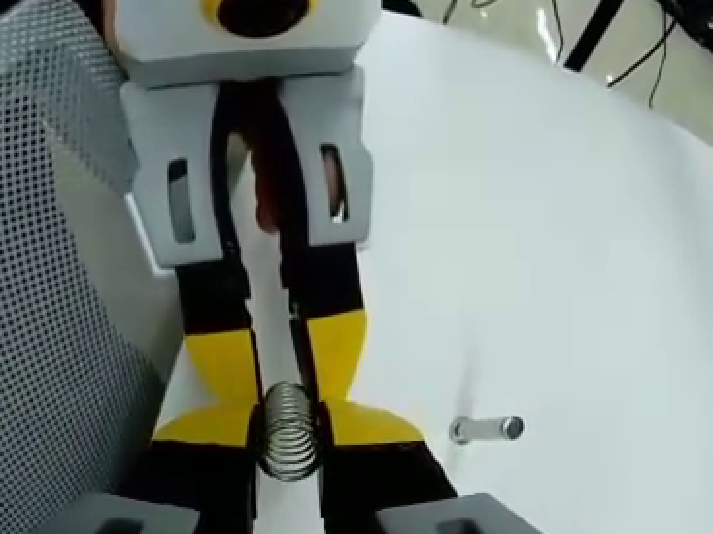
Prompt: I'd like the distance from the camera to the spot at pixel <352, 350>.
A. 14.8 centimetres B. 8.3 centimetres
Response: A.

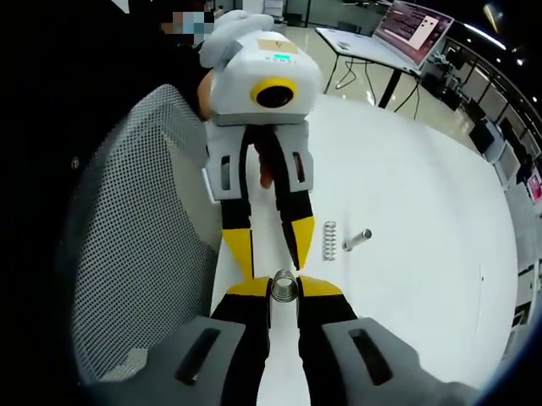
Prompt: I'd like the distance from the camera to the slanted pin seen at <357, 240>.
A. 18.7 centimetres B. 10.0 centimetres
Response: A.

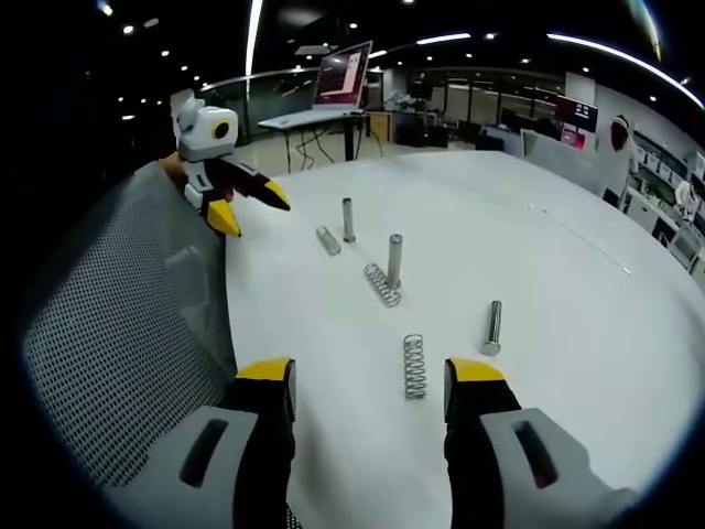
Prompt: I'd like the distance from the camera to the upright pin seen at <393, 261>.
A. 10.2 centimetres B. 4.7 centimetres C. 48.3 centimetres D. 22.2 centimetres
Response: D.

